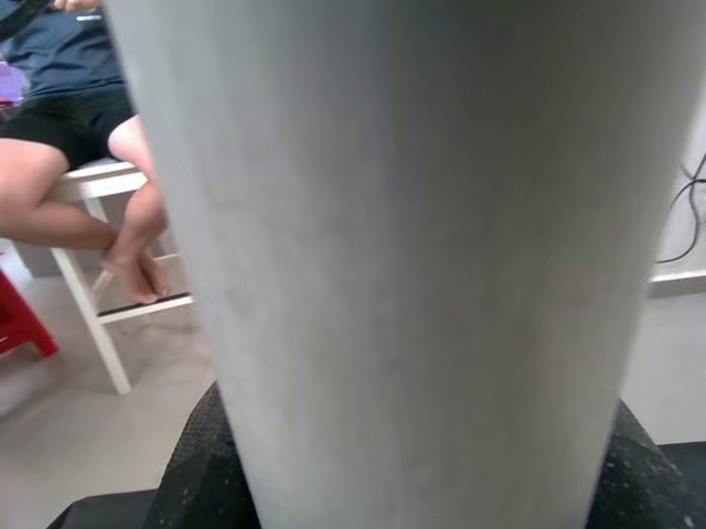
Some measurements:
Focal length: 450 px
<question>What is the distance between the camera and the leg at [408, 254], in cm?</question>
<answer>Around 4.8 cm</answer>
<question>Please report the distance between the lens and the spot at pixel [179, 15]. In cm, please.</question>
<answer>Around 4.4 cm</answer>
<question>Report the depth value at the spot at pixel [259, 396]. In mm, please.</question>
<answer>Around 60 mm</answer>
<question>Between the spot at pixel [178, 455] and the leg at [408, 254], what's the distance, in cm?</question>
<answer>Around 4.8 cm</answer>
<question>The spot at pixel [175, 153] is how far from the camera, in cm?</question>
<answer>Around 5.2 cm</answer>
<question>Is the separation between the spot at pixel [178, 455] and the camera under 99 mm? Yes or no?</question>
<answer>Yes</answer>
